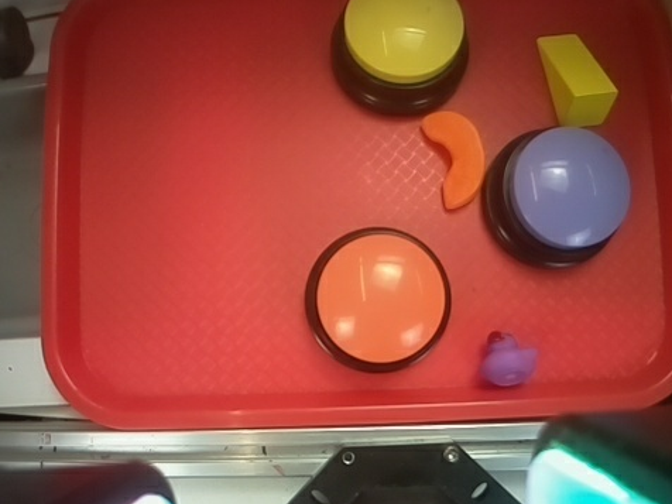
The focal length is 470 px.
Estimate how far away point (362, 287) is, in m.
0.257
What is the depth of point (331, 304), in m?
0.258
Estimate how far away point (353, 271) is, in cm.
25.8
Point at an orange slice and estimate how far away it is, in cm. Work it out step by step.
Position in the image: (462, 158)
Edges: (444, 111), (471, 202)
Span in pixels = √((471 − 444)² + (202 − 111)²) = 95 px
Actual span ≈ 5.9 cm
Depth = focal length × actual span ÷ span in pixels = 470 × 5.9 ÷ 95 = 29.2 cm
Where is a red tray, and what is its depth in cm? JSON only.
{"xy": [185, 260], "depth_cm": 28.7}
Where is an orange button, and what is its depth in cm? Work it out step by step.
Position in the image: (377, 300)
Edges: (327, 248), (428, 349)
Span in pixels = √((428 − 327)² + (349 − 248)²) = 143 px
Actual span ≈ 8.1 cm
Depth = focal length × actual span ÷ span in pixels = 470 × 8.1 ÷ 143 = 26.6 cm
